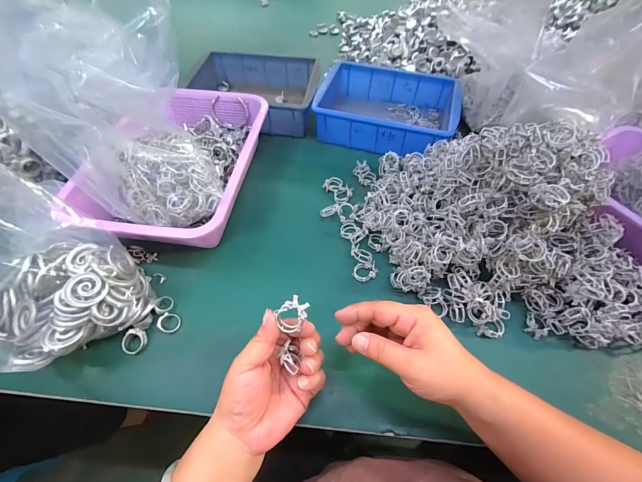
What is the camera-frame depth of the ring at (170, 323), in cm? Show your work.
Edge pixels: (156, 322), (181, 322)
True span across the line of sight ≈ 3.1 cm
Span in pixels = 181 − 156 = 25 px
Focal length ≈ 290 px
Depth = focal length × true span / span in pixels = 290 × 3.1 / 25 = 36.0 cm
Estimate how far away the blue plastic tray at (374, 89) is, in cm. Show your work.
Edge pixels: (313, 99), (459, 121)
True span across the line of sight ≈ 28.1 cm
Span in pixels = √((459 − 313)² + (121 − 99)²) = 148 px
Depth = focal length × true span / span in pixels = 290 × 28.1 / 148 = 55.1 cm
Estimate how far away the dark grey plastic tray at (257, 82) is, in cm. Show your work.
Edge pixels: (184, 86), (312, 100)
True span across the line of sight ≈ 25.7 cm
Span in pixels = √((312 − 184)² + (100 − 86)²) = 129 px
Depth = focal length × true span / span in pixels = 290 × 25.7 / 129 = 57.8 cm
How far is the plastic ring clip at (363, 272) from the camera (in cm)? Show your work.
Edge pixels: (352, 272), (378, 272)
True span across the line of sight ≈ 3.5 cm
Span in pixels = 378 − 352 = 26 px
Depth = focal length × true span / span in pixels = 290 × 3.5 / 26 = 39.0 cm
